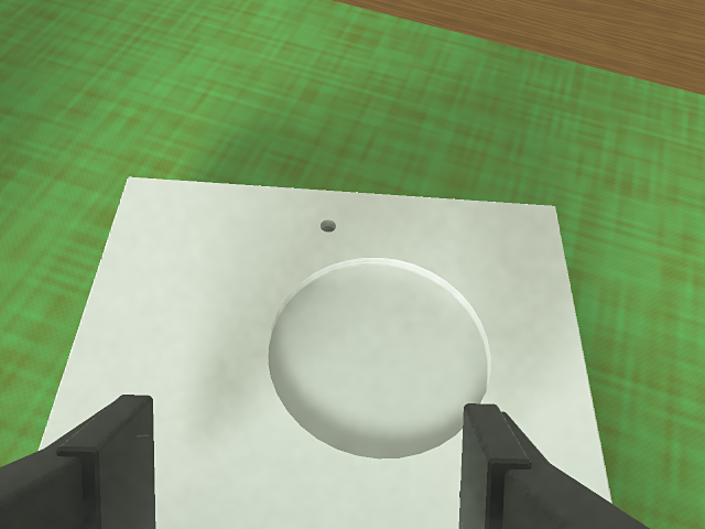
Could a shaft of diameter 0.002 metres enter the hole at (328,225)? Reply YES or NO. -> YES
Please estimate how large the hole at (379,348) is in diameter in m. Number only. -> 0.054
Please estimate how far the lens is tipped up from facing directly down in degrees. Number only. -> 35
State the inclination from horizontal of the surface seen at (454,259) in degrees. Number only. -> 0
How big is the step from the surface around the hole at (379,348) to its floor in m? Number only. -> 0.003
